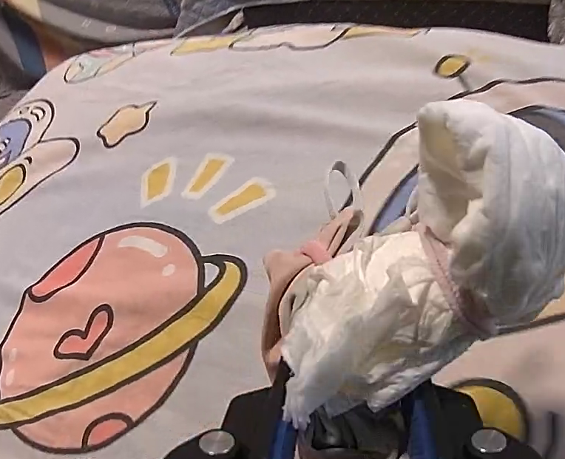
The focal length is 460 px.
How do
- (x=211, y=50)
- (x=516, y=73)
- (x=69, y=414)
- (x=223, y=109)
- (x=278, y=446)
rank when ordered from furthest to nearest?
(x=211, y=50) → (x=223, y=109) → (x=516, y=73) → (x=69, y=414) → (x=278, y=446)

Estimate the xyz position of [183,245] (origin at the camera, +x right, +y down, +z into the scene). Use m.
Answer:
(-0.058, 0.009, 0.263)

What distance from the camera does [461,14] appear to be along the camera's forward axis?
0.96 m

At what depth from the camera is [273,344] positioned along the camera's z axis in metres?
0.13

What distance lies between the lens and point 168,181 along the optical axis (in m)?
0.30

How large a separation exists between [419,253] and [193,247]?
0.19 m

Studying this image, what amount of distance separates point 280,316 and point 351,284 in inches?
1.44

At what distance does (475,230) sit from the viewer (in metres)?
0.07

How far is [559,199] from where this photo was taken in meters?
0.07

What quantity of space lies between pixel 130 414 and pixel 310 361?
0.523ft

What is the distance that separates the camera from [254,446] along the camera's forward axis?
0.08 meters

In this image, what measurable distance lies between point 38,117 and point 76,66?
0.340 feet

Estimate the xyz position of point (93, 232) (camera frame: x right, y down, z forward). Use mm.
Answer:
(-131, 1, 295)

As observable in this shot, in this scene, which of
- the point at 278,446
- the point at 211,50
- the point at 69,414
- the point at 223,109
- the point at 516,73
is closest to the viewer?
the point at 278,446

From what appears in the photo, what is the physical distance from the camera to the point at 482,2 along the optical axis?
920 mm

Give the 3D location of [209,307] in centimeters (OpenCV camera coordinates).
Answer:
(-3.8, 4.0, 23.1)

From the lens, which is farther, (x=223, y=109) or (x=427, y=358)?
(x=223, y=109)

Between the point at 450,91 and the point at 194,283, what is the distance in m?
0.20

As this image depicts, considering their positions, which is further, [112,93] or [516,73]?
[112,93]

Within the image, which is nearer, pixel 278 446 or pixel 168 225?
pixel 278 446

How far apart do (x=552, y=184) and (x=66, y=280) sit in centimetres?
28.4

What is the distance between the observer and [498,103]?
0.826 feet

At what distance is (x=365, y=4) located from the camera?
40.56 inches
